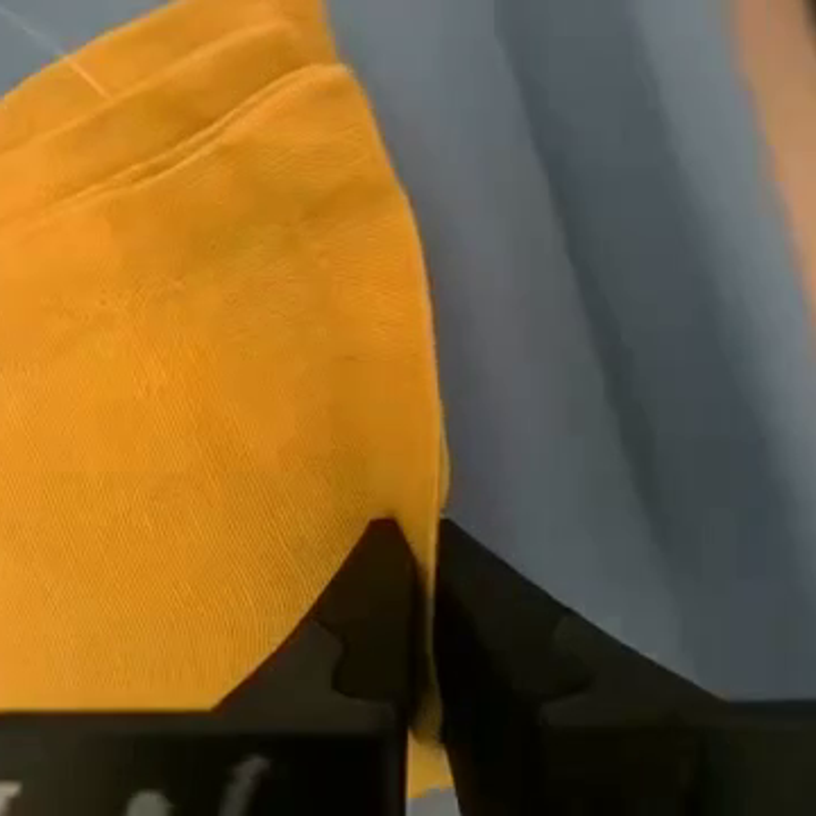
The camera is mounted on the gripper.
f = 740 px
The yellow napkin at [60, 431] is the target. How far do I shift sideways and vertically to align (cm)? Return JSON. Use signs: + is left and up. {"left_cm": 5.3, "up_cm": 1.4}
Please tell me the depth of the yellow napkin at [60, 431] as seen from the camera. Use cm. Return JSON. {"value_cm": 11.4}
